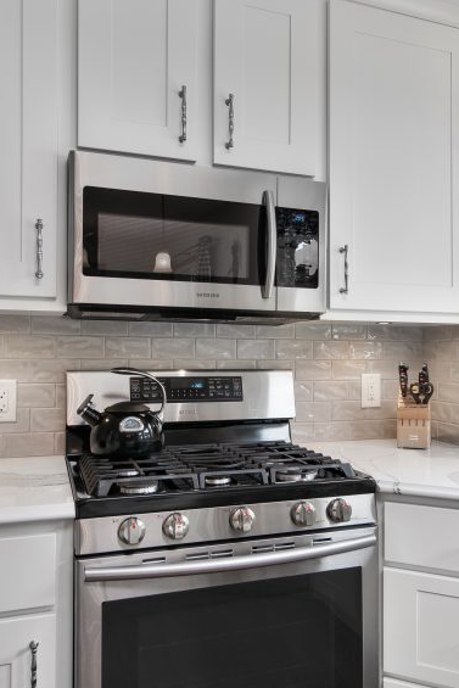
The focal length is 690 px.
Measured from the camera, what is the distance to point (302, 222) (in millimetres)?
2109

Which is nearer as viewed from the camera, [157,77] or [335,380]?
[157,77]

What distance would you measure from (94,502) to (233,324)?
102 centimetres

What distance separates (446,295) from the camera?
92.1 inches

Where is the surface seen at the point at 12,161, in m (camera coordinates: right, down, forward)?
(-0.55, -0.46, 1.87)

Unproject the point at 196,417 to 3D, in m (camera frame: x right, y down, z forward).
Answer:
(-0.10, 0.24, 2.20)

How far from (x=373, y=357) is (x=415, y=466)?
67 cm

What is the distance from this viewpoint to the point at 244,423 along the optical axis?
2.28 m

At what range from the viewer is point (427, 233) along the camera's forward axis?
2330 millimetres

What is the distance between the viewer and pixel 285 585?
1647mm

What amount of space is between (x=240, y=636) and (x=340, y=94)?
1641mm

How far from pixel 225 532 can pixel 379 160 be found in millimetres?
1335

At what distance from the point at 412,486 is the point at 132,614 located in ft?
2.53

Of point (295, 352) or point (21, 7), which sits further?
point (295, 352)

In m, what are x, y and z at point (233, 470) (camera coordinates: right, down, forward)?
(0.01, 0.32, 1.69)

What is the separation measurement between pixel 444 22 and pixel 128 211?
1.32 metres

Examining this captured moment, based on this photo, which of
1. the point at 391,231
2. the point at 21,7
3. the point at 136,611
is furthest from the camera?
the point at 391,231

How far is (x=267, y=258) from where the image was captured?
2.04m

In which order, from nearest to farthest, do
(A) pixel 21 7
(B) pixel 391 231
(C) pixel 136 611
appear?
(C) pixel 136 611, (A) pixel 21 7, (B) pixel 391 231

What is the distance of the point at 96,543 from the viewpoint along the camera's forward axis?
4.85 feet

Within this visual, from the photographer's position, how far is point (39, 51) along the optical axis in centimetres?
191

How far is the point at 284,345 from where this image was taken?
2.44 meters

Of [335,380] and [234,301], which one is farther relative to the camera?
[335,380]
